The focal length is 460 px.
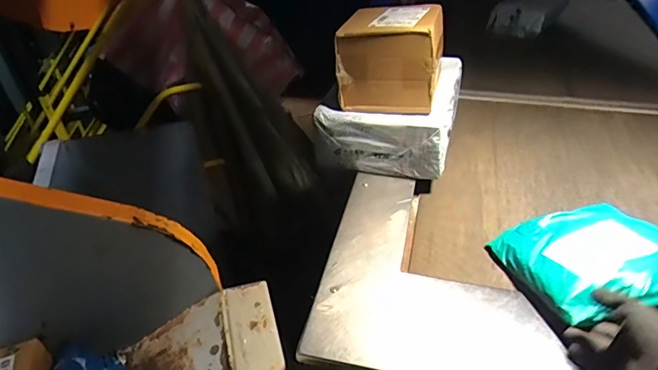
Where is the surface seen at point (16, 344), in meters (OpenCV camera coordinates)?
(-0.434, 0.222, 0.632)

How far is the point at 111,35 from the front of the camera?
1994 millimetres

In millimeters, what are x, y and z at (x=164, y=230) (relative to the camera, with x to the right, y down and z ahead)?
(-220, 60, 610)

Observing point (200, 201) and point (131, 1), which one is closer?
point (200, 201)

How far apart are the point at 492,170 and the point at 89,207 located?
0.693 m

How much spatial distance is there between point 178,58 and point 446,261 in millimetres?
1760

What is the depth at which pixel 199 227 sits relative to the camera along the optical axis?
163.7 cm

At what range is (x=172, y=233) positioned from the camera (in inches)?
24.37

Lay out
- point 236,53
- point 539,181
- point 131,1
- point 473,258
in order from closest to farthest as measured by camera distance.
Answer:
point 473,258, point 539,181, point 236,53, point 131,1

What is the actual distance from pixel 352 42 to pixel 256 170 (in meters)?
0.965

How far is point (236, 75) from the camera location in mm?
1493

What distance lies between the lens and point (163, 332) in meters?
0.699

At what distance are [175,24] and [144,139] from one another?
0.752 m

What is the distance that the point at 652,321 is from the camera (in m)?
0.445

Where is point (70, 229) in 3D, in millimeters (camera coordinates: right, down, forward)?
(-320, 55, 563)

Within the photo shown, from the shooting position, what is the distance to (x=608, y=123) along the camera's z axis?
0.969 m

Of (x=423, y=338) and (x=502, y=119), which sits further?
(x=502, y=119)

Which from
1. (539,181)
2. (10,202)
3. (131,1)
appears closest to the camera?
(10,202)

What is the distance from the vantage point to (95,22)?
6.564 ft

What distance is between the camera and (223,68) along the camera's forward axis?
148.5cm

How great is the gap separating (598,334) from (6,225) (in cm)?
70.5

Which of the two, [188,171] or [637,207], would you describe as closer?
[637,207]

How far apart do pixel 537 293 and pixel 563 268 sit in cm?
4.8
